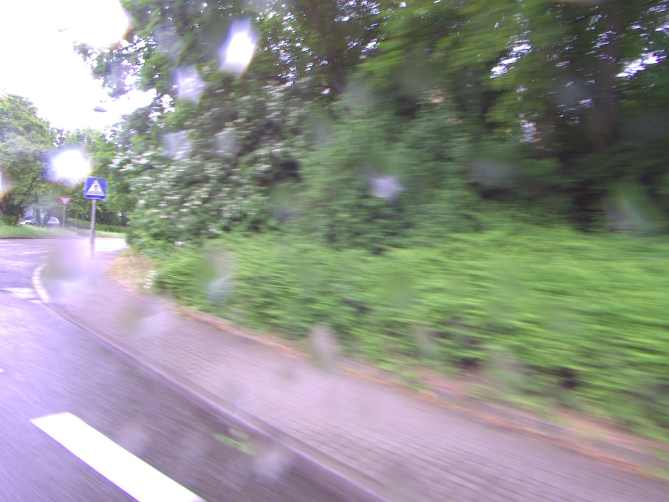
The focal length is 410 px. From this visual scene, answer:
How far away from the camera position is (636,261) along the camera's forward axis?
4.51m

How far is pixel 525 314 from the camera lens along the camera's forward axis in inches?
151

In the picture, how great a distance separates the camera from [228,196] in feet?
28.7

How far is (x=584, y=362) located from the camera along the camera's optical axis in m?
3.53

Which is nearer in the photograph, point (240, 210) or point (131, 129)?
point (240, 210)

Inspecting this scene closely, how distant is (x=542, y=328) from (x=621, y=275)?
1199mm

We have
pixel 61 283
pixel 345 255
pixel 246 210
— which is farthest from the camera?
pixel 61 283

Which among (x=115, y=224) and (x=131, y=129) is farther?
(x=115, y=224)

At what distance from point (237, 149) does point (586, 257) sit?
674 centimetres

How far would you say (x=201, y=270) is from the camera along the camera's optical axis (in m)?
7.58

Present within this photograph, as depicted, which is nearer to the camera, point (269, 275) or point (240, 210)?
point (269, 275)

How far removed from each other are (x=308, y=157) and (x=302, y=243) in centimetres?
147

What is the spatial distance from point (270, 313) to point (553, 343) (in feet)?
12.9

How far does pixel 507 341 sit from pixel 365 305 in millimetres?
1687

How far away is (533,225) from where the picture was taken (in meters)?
6.63

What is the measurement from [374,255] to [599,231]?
3.10 m

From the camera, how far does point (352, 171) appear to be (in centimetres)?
663

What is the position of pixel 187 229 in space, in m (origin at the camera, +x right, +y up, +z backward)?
(-3.17, 0.46, -9.14)

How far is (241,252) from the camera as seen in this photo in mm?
6818

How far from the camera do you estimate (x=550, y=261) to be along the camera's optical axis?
16.1 ft

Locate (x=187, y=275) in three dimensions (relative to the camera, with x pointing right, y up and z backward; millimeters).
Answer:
(-2841, -466, -8113)

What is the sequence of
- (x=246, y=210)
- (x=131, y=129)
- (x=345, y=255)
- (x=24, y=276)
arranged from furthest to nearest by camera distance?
1. (x=131, y=129)
2. (x=24, y=276)
3. (x=246, y=210)
4. (x=345, y=255)

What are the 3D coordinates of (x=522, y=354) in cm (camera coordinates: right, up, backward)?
(193, -102, -412)
